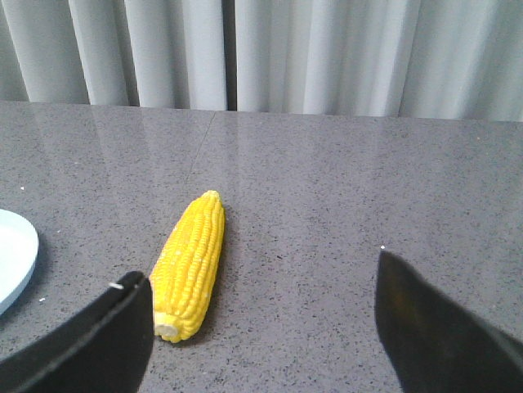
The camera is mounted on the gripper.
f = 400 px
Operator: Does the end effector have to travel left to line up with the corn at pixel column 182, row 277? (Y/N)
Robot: Y
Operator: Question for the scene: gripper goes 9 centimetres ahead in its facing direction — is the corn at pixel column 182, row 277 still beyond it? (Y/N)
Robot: Y
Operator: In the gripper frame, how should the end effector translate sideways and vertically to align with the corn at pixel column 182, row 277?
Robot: 6.3 centimetres to the left, then 10.4 centimetres down
